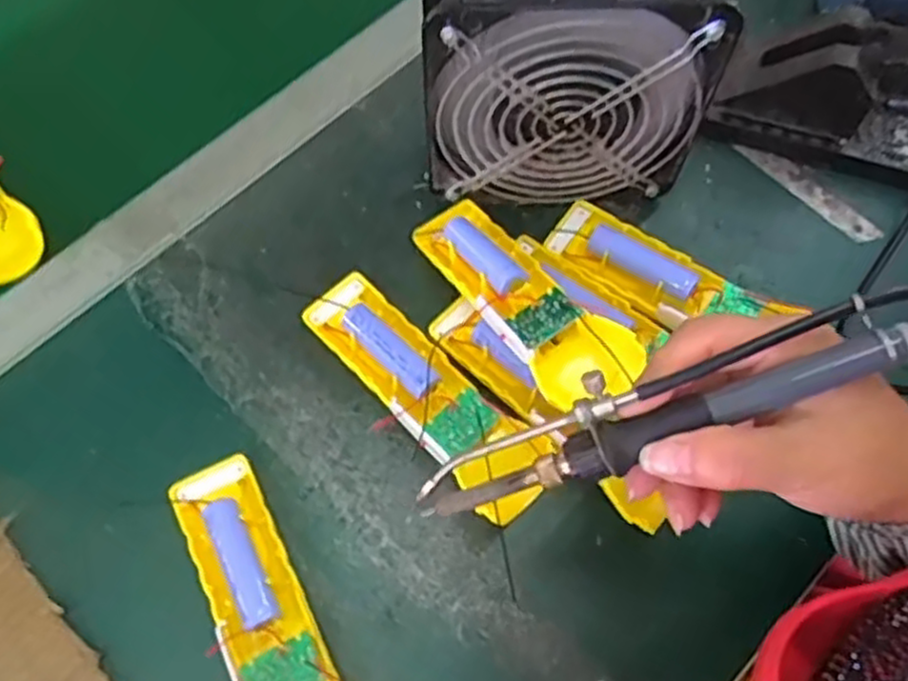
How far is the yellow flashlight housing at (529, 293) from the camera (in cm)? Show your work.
Edge pixels: (459, 202), (618, 395)
True size ≈ 13.2 cm
Size in pixels = √((618 − 459)² + (395 − 202)²) = 250 px
Focal length ≈ 750 px
Depth = focal length × true size / size in pixels = 750 × 13.2 / 250 = 39.6 cm
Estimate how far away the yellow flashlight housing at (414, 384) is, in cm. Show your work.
Edge pixels: (335, 284), (536, 500)
True size ≈ 16.0 cm
Size in pixels = √((536 − 335)² + (500 − 284)²) = 295 px
Depth = focal length × true size / size in pixels = 750 × 16.0 / 295 = 40.7 cm
